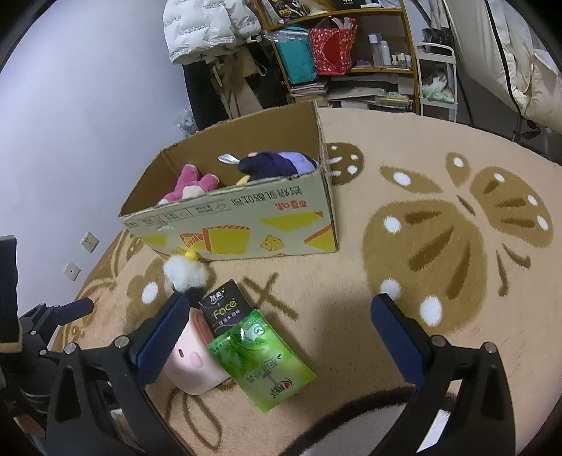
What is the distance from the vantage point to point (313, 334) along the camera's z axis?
7.01 inches

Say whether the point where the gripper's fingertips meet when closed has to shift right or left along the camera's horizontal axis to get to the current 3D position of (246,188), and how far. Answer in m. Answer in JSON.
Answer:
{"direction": "left", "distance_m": 0.026}

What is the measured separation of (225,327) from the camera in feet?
0.60

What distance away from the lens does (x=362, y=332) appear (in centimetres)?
16.5

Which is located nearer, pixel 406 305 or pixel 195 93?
pixel 406 305

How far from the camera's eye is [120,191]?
37.10 inches

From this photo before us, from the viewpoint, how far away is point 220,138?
0.886 ft

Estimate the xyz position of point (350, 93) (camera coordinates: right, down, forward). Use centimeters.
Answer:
(35.9, -71.3, 90.1)

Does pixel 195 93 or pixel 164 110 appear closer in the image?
pixel 195 93

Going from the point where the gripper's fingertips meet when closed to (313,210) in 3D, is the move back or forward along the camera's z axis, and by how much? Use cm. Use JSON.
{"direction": "forward", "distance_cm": 4.4}

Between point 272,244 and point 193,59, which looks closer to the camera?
point 272,244

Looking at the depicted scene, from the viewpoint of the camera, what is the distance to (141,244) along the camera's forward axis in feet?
1.14

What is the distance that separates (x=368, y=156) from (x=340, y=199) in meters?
0.10

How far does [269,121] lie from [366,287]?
0.22m

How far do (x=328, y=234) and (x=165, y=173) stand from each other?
262 mm

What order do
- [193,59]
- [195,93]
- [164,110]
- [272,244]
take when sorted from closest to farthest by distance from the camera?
[272,244] → [193,59] → [195,93] → [164,110]

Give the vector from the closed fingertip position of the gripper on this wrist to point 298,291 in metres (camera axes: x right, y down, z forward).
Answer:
(0.017, 0.021, 0.079)

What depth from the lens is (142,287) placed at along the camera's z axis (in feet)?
0.89

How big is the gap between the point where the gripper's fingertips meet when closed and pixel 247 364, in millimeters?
69

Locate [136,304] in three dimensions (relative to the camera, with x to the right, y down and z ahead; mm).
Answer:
(-210, 105, 252)

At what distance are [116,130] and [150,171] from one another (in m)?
0.99

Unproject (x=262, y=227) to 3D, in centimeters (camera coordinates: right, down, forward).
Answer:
(-1.6, -0.5, 19.7)

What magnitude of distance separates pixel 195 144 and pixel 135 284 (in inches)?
9.16

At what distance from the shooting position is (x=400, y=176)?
256mm

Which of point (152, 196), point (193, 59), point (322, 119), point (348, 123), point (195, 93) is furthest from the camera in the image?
point (195, 93)

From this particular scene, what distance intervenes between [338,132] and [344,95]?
30.61 inches

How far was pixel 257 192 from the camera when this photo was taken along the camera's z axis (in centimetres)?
15.9
